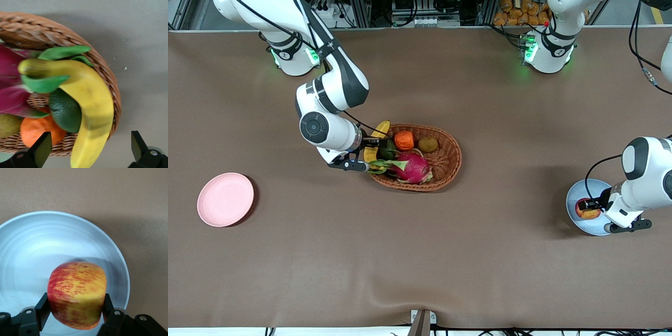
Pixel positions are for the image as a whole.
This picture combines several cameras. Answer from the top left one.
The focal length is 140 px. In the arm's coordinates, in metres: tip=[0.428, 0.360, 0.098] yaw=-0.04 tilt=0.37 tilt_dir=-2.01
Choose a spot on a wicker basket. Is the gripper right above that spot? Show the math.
Wicker basket: pixel (103, 66)
Spot straight below the gripper: (92, 132)
Gap right in the picture ≈ 0.011 m
Gap up in the picture ≈ 0.075 m
Picture right, in the arm's axes = (cos(yaw), sin(yaw)) = (cos(-0.04), sin(-0.04)) = (0.999, -0.040)
Picture up, in the arm's axes = (-sin(yaw), cos(yaw)) = (0.040, 0.999)
Move = gap right × picture right + gap up × picture up = 0.011 × (0.999, -0.040) + 0.075 × (0.040, 0.999) = (0.014, 0.074) m
New position = tip + move = (0.428, 0.360) + (0.014, 0.074) = (0.442, 0.434) m
Length of the move = √(0.014² + 0.074²) = 0.075 m
Lined up (within 0.02 m)? 0.075 ≥ 0.02, so no
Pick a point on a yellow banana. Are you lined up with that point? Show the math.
Yellow banana: pixel (91, 101)
Spot straight below the gripper: (92, 132)
Gap right in the picture ≈ 0.002 m
Gap up in the picture ≈ 0.048 m
Picture right, in the arm's axes = (cos(yaw), sin(yaw)) = (cos(-0.04), sin(-0.04)) = (0.999, -0.040)
Picture up, in the arm's axes = (-sin(yaw), cos(yaw)) = (0.040, 0.999)
Move = gap right × picture right + gap up × picture up = 0.002 × (0.999, -0.040) + 0.048 × (0.040, 0.999) = (0.004, 0.048) m
New position = tip + move = (0.428, 0.360) + (0.004, 0.048) = (0.432, 0.408) m
Length of the move = √(0.004² + 0.048²) = 0.048 m
Lined up (within 0.02 m)? 0.048 ≥ 0.02, so no
